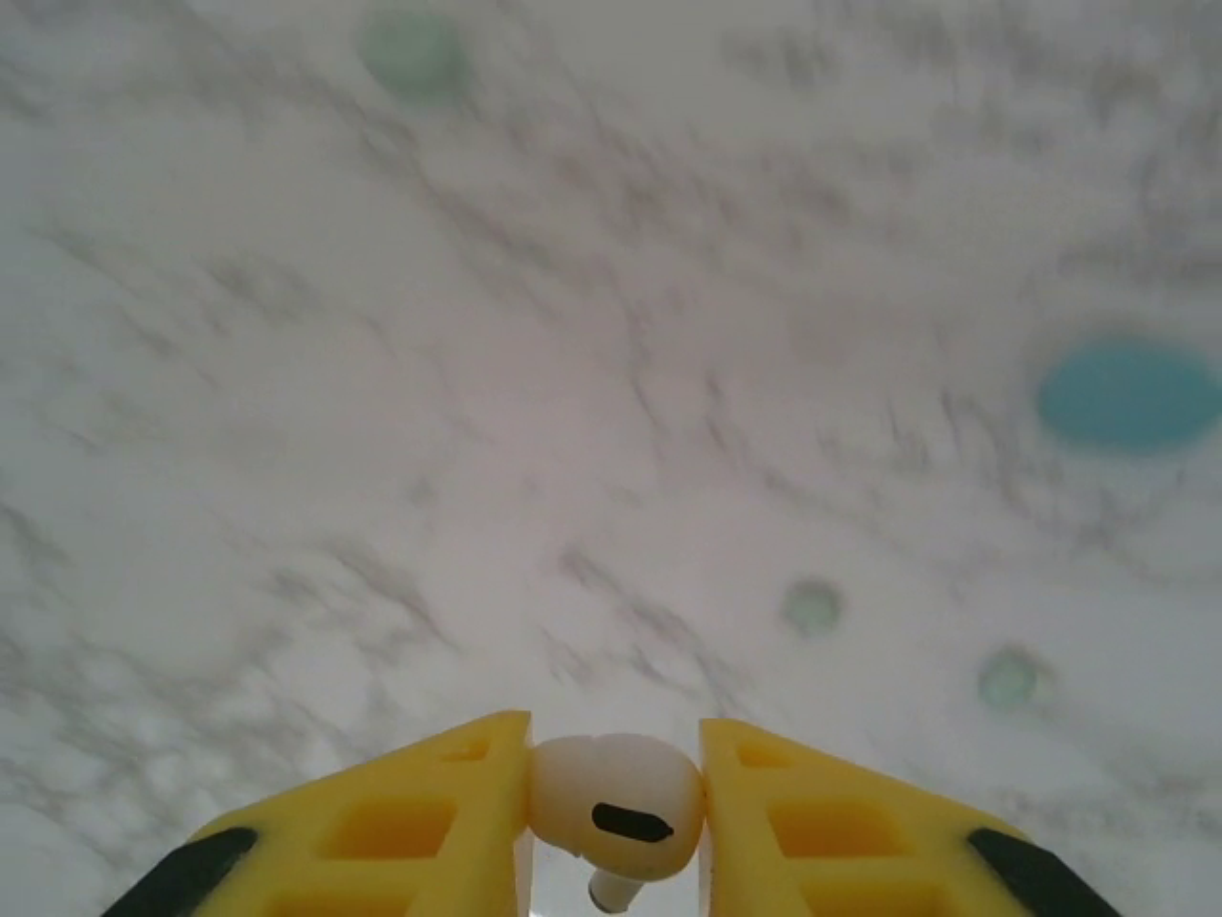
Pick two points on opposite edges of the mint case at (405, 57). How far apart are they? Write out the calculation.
True size ≈ 5.8 cm
Edges: (361, 57), (464, 57)
Size in the image = 464 − 361 = 103 px
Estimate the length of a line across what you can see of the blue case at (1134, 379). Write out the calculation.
True size ≈ 4.3 cm
Edges: (1122, 449), (1141, 340)
Size in the image = √((1141 − 1122)² + (449 − 340)²) = 111 px
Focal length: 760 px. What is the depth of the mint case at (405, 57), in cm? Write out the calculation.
Depth = focal length × true size ÷ size in the image = 760 × 5.8 ÷ 103 = 42.8 cm
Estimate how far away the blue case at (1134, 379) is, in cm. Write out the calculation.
Depth = focal length × true size ÷ size in the image = 760 × 4.3 ÷ 111 = 29.4 cm
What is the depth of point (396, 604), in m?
0.358
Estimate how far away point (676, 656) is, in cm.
32.4
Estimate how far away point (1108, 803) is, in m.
0.276
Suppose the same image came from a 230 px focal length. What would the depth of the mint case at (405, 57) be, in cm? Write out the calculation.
Depth = focal length × true size ÷ size in the image = 230 × 5.8 ÷ 103 = 13.0 cm
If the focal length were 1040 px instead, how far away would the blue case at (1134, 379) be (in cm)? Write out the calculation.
Depth = focal length × true size ÷ size in the image = 1040 × 4.3 ÷ 111 = 40.3 cm
